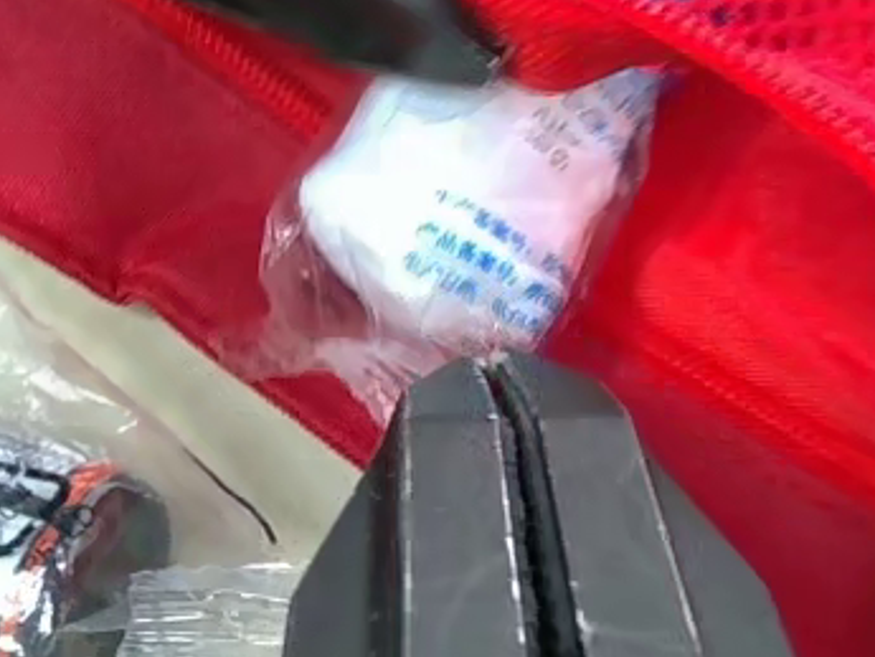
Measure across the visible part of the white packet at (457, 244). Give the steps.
Actual size ~ 4.2 cm
Edges: (266, 251), (603, 240)
Size in the image = sqrt((603 - 266)**2 + (251 - 240)**2) = 337 px
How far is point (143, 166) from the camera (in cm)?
14.1
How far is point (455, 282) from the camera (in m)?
0.11
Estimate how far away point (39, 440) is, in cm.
12.6
